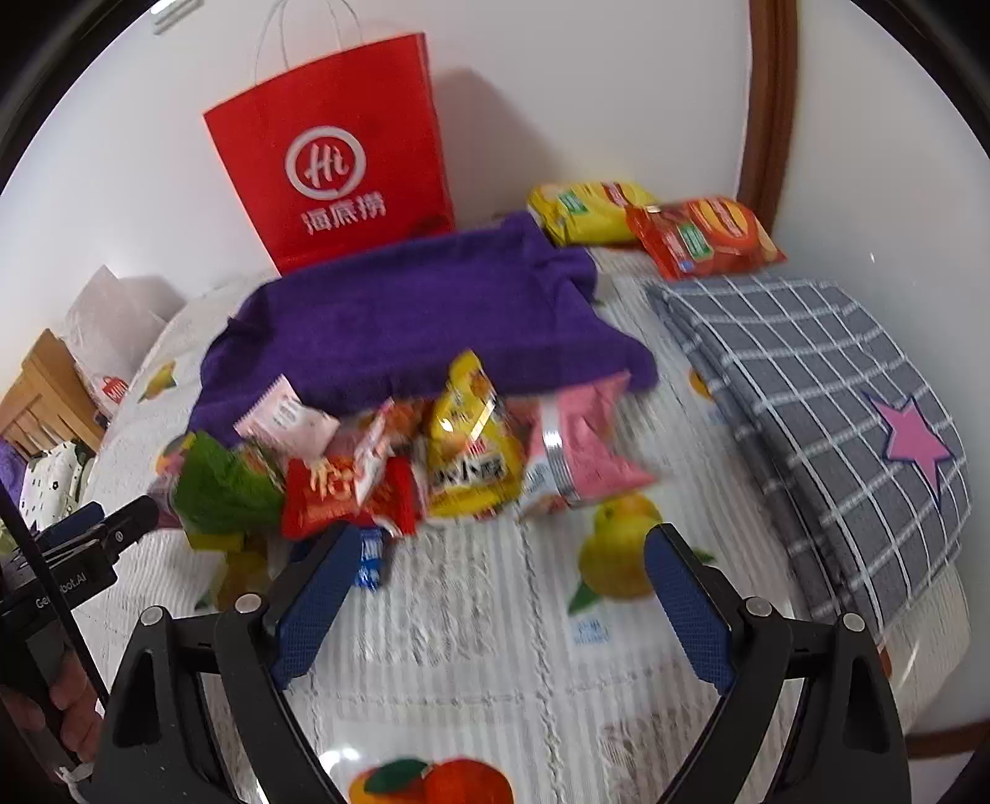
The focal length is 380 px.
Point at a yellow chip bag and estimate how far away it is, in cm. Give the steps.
Location: (476, 462)
Edges: (474, 353), (476, 512)
Size in the image = √((476 − 474)² + (512 − 353)²) = 159 px
Actual size ≈ 8.3 cm
Depth = focal length × actual size ÷ size in the image = 380 × 8.3 ÷ 159 = 19.8 cm
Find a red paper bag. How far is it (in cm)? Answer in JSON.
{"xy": [331, 154], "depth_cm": 27.8}
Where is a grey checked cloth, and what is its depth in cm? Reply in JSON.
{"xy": [812, 417], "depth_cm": 19.5}
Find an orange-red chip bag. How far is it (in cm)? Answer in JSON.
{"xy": [692, 238], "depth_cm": 32.7}
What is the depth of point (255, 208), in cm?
30.5
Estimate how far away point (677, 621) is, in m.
0.08
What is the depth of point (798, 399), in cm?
20.5
